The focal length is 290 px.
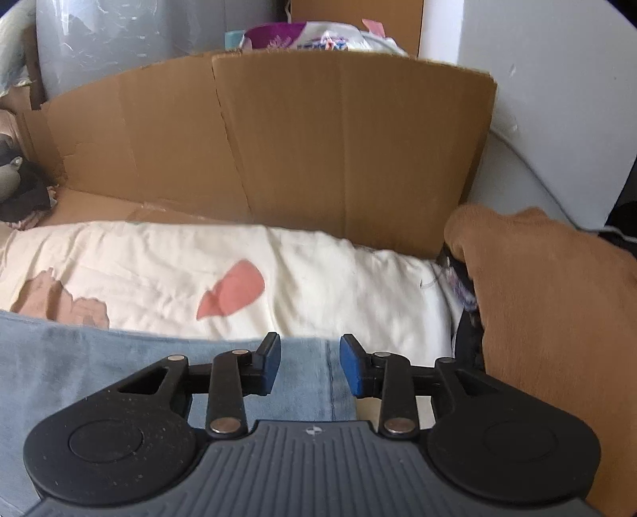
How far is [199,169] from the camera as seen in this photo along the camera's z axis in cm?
33.2

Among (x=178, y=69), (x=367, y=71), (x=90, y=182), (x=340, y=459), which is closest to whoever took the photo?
(x=340, y=459)

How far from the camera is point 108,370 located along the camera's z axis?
205 mm

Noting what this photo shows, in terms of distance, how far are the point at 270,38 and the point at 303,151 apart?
16.0cm

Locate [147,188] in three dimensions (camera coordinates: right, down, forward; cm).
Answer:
(-26.2, -12.4, 39.6)

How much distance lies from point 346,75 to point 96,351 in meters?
0.325

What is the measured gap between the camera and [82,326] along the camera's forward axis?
234mm

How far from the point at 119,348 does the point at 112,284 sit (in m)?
0.091

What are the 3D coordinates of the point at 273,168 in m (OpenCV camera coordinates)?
(-0.043, -0.102, 0.290)

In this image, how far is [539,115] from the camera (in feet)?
0.622

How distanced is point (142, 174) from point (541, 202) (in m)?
0.529

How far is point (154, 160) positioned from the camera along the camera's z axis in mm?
352

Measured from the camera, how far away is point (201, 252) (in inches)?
12.37

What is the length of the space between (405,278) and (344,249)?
67 millimetres

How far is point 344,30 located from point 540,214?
270mm

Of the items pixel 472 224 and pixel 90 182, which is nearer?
pixel 472 224

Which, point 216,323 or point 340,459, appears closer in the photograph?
point 340,459

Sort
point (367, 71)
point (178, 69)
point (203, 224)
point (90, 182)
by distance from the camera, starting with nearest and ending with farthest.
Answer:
1. point (367, 71)
2. point (178, 69)
3. point (203, 224)
4. point (90, 182)

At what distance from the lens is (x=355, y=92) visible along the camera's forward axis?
0.651 feet

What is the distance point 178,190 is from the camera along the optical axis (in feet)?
1.230

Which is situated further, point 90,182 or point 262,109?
point 90,182

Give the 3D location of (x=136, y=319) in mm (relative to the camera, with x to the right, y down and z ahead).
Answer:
(-175, 51, 248)

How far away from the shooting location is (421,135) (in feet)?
0.683
